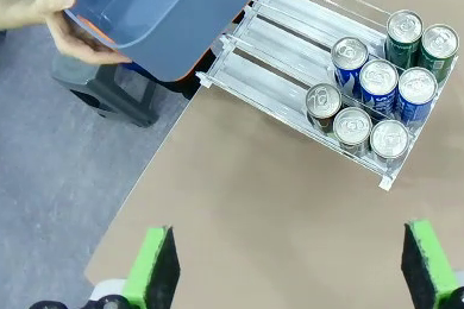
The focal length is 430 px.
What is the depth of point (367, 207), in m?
0.650
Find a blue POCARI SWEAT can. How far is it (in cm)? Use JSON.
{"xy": [417, 86], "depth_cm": 54.6}
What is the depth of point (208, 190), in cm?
70.7
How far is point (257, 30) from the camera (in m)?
0.774
